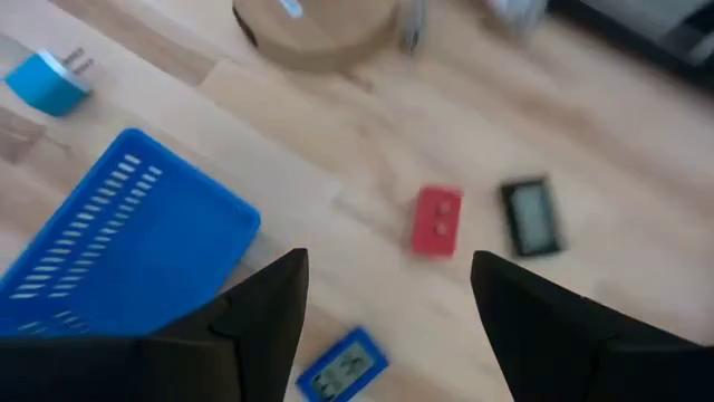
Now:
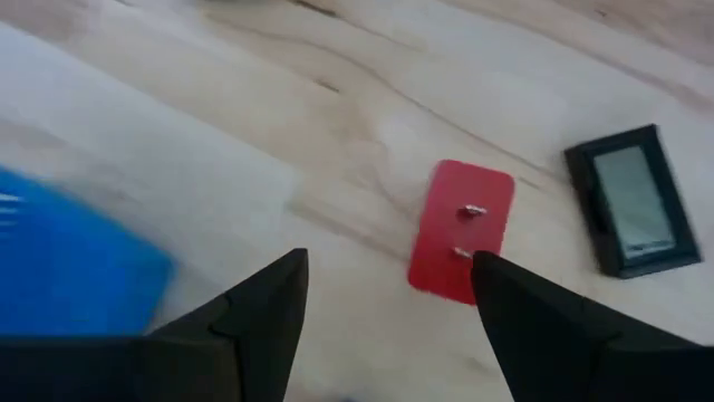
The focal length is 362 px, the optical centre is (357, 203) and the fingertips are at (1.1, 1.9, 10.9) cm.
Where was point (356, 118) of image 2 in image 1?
[377, 153]
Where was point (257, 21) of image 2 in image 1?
[319, 86]
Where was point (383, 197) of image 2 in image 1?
[390, 203]
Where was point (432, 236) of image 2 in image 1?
[421, 224]
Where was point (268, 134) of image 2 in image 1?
[322, 156]
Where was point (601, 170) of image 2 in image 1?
[517, 198]
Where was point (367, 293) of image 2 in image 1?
[378, 260]
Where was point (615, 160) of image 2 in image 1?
[525, 193]
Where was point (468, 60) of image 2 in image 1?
[446, 124]
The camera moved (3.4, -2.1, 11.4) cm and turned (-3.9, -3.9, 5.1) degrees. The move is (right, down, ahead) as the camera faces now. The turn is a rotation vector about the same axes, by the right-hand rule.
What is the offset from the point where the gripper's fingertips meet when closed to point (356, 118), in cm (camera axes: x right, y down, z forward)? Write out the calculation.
Match in image 1: (377, 153)
Lens distortion: small
Without the rotation = (377, 153) rotated by (3.9, 3.9, -5.1) degrees = (396, 125)
Parallax in x = 396 − 356 = 40 px
Pixels from centre = 396 − 357 = 39 px
Depth = (focal length × move right − pixels from centre × move ahead) / parallax = (362 × 3.4 − 39 × 11.4) / 40 = (1230.8 − 444.6) / 40 = 786.2 / 40 = 19.7 cm
Right of the camera = (x − centre x) × depth / focal length = (356 − 357) × 19.7 / 362 = -0.1 cm
Down from the camera = (y − centre y) × depth / focal length = (118 − 203) × 19.7 / 362 = -4.6 cm
Offset = (right, down, depth) − fingertips = (-0.1, -4.6, 19.7) − (1.1, 1.9, 10.9) = (-1.2, -6.5, 8.8) cm
Between the fingers? no
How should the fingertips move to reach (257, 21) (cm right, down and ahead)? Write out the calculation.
Match in image 1: (319, 86)
Lens distortion: small
Without the rotation = (319, 86) rotated by (3.9, 3.9, -5.1) degrees = (332, 62)
Parallax in x = 332 − 257 = 75 px
Pixels from centre = 332 − 357 = -25 px
Depth = (focal length × move right − pixels from centre × move ahead) / parallax = (362 × 3.4 − (-25) × 11.4) / 75 = (1230.8 − (-285)) / 75 = 1515.8 / 75 = 20.2 cm
Right of the camera = (x − centre x) × depth / focal length = (257 − 357) × 20.2 / 362 = -5.6 cm
Down from the camera = (y − centre y) × depth / focal length = (21 − 203) × 20.2 / 362 = -10.2 cm
Offset = (right, down, depth) − fingertips = (-5.6, -10.2, 20.2) − (1.1, 1.9, 10.9) = (-6.7, -12.1, 9.3) cm
Between the fingers? no
